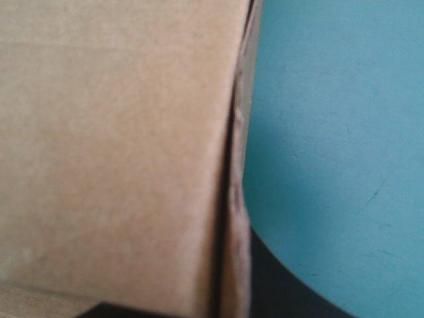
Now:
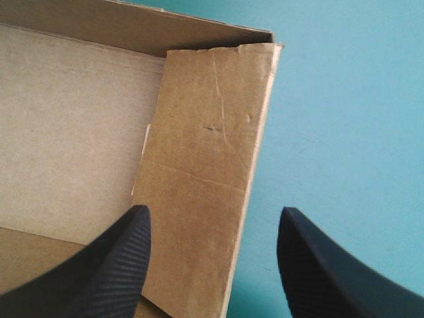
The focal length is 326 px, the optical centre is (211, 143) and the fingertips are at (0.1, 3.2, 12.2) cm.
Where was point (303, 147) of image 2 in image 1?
[354, 72]
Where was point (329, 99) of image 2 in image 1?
[379, 15]
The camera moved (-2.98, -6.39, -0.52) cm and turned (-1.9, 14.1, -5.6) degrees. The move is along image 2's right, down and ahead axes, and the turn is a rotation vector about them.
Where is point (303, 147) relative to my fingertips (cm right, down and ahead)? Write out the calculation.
In image 1: (354, 72)
Lens distortion: small
With the camera's turn undone = (354, 72) rotated by (1.9, -14.1, 5.6) degrees = (273, 76)
Parallax in y = 76 - 147 = -71 px
Pixels from centre = 76 - 143 = -67 px
Depth = (focal length * move down - pixels from centre * move ahead) / parallax = (326 * (-6.39) - (-67) * (-0.52)) / (-71) = (-2083.14 - 34.84) / (-71) = -2117.98 / (-71) = 29.8 cm
Right of the camera = (x - centre x) * depth / focal length = (303 - 211) * 29.8 / 326 = 8.4 cm
Down from the camera = (y - centre y) * depth / focal length = (147 - 143) * 29.8 / 326 = 0.4 cm
From the fingertips = (right, down, depth) - fingertips = (8.4, 0.4, 29.8) - (0.1, 3.2, 12.2) = (8.3, -2.8, 17.6) cm
Between the fingers? no
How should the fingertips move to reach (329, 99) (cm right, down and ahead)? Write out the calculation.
In image 1: (379, 15)
Lens distortion: small
With the camera's turn undone = (379, 15) rotated by (1.9, -14.1, 5.6) degrees = (300, 27)
Parallax in y = 27 - 99 = -72 px
Pixels from centre = 27 - 143 = -116 px
Depth = (focal length * move down - pixels from centre * move ahead) / parallax = (326 * (-6.39) - (-116) * (-0.52)) / (-72) = (-2083.14 - 60.32) / (-72) = -2143.46 / (-72) = 29.8 cm
Right of the camera = (x - centre x) * depth / focal length = (329 - 211) * 29.8 / 326 = 10.8 cm
Down from the camera = (y - centre y) * depth / focal length = (99 - 143) * 29.8 / 326 = -4.0 cm
From the fingertips = (right, down, depth) - fingertips = (10.8, -4.0, 29.8) - (0.1, 3.2, 12.2) = (10.7, -7.2, 17.6) cm
Between the fingers? no
